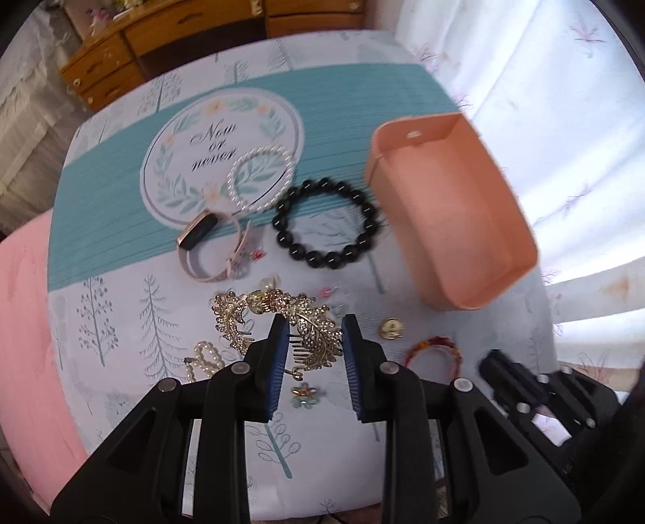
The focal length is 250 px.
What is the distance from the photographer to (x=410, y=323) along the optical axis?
0.201m

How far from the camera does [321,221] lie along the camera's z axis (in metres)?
0.224

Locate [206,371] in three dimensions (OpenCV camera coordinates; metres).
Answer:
(-0.098, 0.106, 0.189)

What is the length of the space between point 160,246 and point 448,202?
302 mm

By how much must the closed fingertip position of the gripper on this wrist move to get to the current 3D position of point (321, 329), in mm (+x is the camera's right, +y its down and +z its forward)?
(4, 7, 3)

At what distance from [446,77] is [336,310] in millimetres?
538

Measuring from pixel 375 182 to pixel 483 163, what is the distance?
12.9cm

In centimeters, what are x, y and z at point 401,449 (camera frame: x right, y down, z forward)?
(2.1, 4.8, 4.4)

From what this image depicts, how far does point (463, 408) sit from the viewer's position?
0.177 feet

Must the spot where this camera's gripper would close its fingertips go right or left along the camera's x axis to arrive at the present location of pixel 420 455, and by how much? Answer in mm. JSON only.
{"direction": "right", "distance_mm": 25}

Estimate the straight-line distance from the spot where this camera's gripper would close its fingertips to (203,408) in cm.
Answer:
7.8

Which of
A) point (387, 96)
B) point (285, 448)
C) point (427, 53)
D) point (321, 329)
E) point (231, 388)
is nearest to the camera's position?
point (231, 388)

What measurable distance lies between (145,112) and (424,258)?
42.6 centimetres

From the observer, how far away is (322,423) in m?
0.179

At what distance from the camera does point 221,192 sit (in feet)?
0.761

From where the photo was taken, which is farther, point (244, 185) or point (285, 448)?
point (244, 185)

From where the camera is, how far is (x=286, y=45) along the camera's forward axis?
30.5 cm

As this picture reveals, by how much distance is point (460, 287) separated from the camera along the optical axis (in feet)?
0.682

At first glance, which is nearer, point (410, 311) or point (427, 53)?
point (410, 311)

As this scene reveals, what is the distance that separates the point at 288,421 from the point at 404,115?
35.6cm

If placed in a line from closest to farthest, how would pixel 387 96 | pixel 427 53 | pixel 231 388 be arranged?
pixel 231 388
pixel 387 96
pixel 427 53

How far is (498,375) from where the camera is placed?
114 millimetres

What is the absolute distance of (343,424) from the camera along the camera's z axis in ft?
0.587

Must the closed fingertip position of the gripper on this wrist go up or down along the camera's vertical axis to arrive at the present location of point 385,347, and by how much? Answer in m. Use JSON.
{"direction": "down", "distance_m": 0.045}

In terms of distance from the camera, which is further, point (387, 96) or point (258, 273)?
point (387, 96)

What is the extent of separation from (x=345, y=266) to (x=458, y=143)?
0.199 m

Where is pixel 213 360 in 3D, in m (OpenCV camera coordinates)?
(-0.090, 0.094, 0.192)
